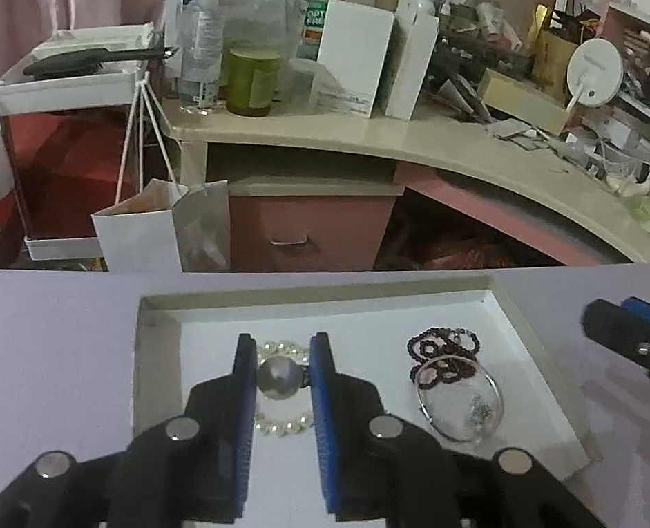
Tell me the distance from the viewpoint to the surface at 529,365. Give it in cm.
About 31.9cm.

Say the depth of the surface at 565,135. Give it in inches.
About 34.1in.

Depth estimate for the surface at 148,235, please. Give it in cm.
About 52.4cm.

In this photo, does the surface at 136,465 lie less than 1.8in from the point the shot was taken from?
No.

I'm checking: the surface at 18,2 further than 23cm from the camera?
Yes.

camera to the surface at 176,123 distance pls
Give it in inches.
About 21.3in.

